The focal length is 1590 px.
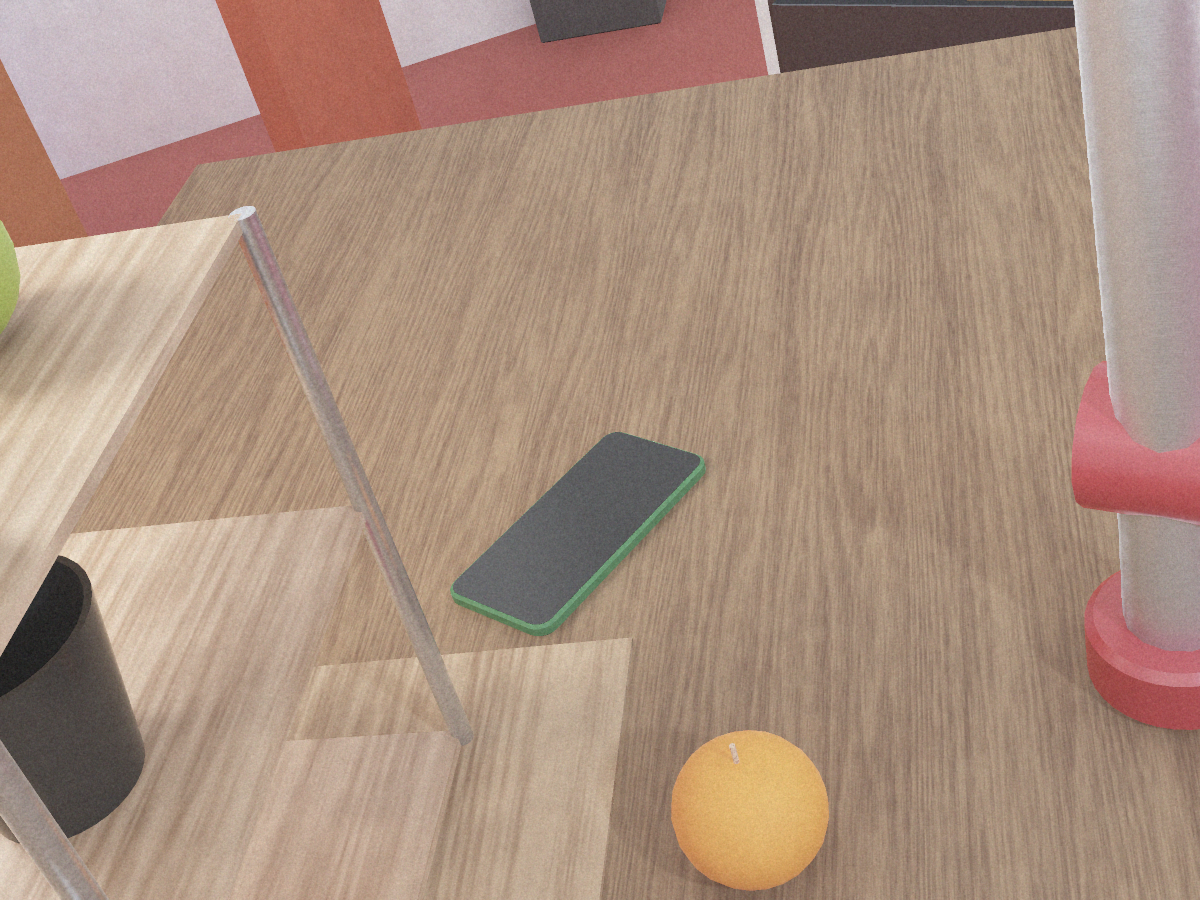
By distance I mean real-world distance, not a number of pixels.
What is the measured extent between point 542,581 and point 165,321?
0.345 m

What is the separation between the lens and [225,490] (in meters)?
1.010

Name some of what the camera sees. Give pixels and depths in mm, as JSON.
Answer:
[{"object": "phone", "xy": [577, 533], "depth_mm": 881}]

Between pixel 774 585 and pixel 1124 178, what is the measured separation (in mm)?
340

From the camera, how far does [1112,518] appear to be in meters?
0.805

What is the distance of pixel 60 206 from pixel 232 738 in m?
0.995

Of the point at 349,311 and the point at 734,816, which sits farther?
the point at 349,311

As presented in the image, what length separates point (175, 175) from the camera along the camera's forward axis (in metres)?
3.219

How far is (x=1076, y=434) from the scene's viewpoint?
634 millimetres

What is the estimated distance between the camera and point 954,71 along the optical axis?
4.017ft

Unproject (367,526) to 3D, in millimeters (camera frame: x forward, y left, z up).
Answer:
(697, 102, -34)

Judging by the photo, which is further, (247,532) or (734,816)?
(247,532)

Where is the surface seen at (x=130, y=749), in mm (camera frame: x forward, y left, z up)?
(586, 173, -110)

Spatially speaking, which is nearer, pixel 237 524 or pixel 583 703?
pixel 237 524

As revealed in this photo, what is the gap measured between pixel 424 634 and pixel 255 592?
0.100m

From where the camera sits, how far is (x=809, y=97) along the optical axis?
1247mm

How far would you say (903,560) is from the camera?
816 mm

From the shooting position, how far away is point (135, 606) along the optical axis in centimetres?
67.7
